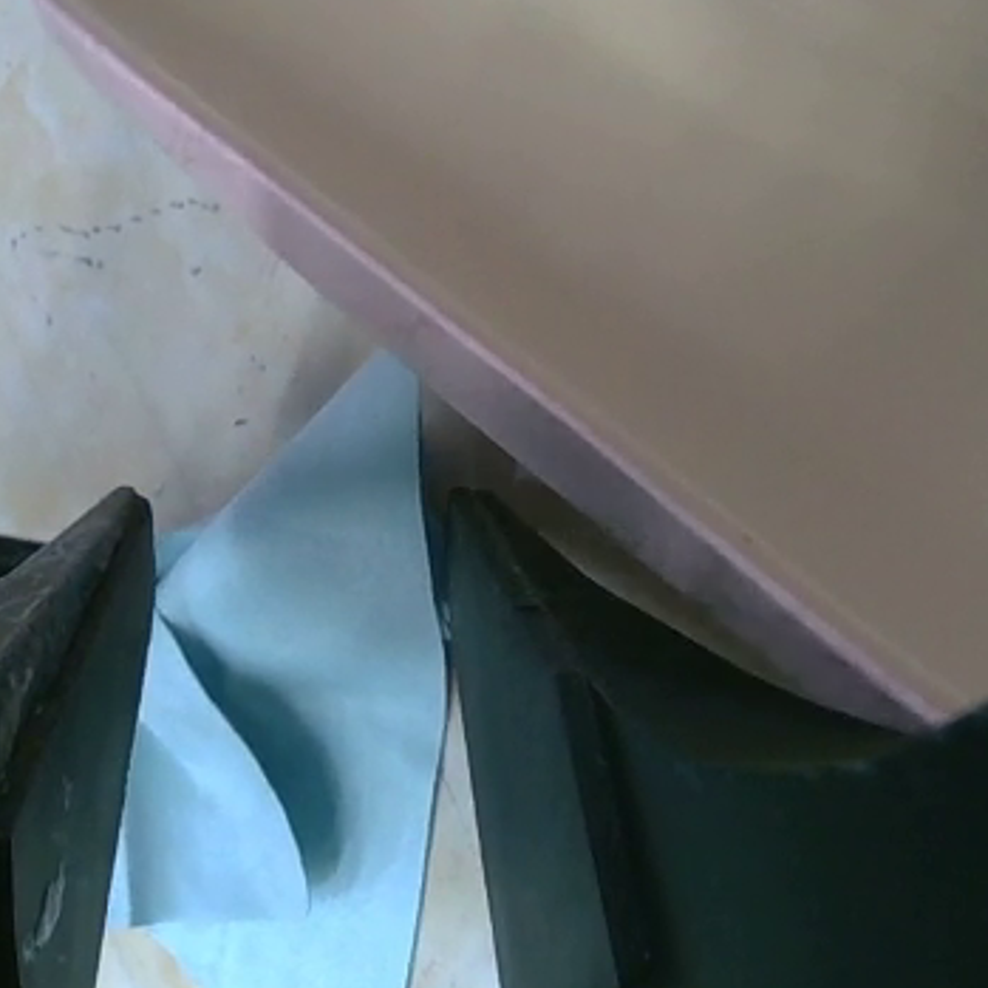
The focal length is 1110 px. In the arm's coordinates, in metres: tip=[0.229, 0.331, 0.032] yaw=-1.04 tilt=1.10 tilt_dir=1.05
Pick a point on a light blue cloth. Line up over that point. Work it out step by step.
Light blue cloth: pixel (293, 717)
Going straight down, the gripper lands at: (356, 505)
Gap right in the image ~ -0.023 m
Gap up in the image ~ -0.037 m
Image right, in the arm's axes = (cos(yaw), sin(yaw)) = (cos(-1.04), sin(-1.04)) = (0.506, -0.862)
Image up, in the arm's axes = (-sin(yaw), cos(yaw)) = (0.862, 0.506)
Move = gap right * image right + gap up * image up = -0.023 * (0.506, -0.862) + (-0.037) * (0.862, 0.506) = (-0.044, 0.001) m
Target = tip + move = (0.229, 0.331) + (-0.044, 0.001) = (0.185, 0.332) m
Length of the move = sqrt((-0.044)**2 + 0.001**2) = 0.044 m
Lined up before the move (within 0.02 m)? 0.044 >= 0.02, so no
